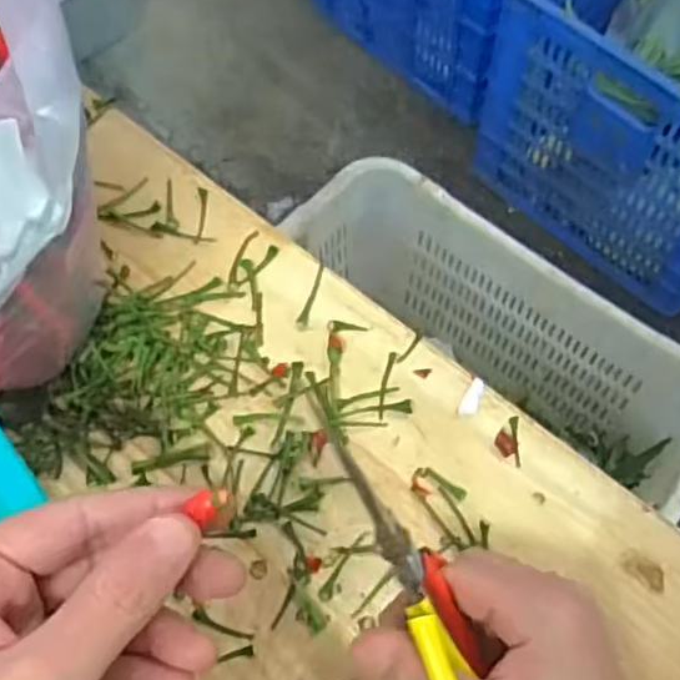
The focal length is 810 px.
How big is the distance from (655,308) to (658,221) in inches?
7.22

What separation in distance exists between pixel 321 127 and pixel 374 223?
14.73 inches

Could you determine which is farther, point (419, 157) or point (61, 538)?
point (419, 157)

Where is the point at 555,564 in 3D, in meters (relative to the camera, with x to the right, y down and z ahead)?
(0.112, 0.117, 0.408)

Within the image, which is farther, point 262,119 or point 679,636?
point 262,119

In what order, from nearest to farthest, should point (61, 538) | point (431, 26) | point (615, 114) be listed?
point (61, 538), point (615, 114), point (431, 26)

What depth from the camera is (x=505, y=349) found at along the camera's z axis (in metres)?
1.214

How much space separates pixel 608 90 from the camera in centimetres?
114.2

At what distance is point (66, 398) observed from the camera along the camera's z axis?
0.450m

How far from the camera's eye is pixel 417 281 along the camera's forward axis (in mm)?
1252

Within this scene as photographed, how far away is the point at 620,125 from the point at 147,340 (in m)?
0.923

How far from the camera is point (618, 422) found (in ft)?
3.777

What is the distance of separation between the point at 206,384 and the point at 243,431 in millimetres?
36

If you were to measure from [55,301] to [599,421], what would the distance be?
92.6 centimetres

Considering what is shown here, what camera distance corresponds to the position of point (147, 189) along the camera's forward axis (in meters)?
0.523

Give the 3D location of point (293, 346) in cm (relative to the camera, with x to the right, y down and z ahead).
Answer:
(-2.6, 0.4, 46.9)

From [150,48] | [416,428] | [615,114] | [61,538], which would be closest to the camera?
[61,538]

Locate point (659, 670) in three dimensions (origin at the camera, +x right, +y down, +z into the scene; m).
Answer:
(0.157, 0.162, 0.381)

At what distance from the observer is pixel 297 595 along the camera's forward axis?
40.4 cm

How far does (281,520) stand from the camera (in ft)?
1.380

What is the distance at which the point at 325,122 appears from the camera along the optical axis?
1517 mm

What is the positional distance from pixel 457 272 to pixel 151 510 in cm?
93.7

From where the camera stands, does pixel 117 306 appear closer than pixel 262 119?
Yes
